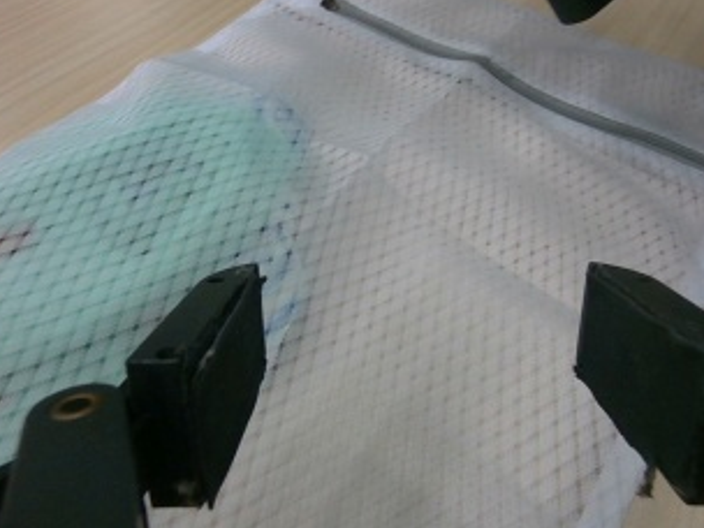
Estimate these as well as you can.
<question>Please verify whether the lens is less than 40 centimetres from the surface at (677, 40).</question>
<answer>yes</answer>
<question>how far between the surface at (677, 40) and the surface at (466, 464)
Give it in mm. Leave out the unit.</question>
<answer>303</answer>
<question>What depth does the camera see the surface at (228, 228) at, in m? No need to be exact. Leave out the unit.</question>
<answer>0.20</answer>
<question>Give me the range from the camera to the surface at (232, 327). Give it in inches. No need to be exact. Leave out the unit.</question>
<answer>3</answer>
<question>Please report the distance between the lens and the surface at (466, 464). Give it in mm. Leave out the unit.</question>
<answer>166</answer>
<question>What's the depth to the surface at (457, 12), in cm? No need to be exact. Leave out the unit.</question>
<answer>32</answer>
